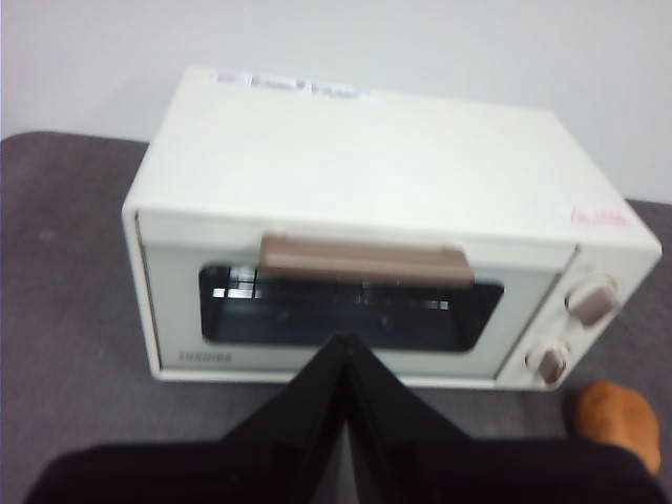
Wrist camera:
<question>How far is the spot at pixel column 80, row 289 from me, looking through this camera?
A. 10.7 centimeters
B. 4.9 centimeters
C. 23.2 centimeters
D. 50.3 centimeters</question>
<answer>D</answer>
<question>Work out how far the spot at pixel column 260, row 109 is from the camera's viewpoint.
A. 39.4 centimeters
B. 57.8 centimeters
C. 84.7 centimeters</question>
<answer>A</answer>
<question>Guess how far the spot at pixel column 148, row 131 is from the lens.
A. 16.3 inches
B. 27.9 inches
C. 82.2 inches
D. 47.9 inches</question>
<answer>B</answer>
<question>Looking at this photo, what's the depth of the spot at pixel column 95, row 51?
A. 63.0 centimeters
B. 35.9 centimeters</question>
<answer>A</answer>
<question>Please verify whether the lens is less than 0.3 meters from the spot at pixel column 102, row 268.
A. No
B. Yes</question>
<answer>A</answer>
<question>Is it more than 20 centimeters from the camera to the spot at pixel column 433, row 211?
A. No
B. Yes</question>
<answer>B</answer>
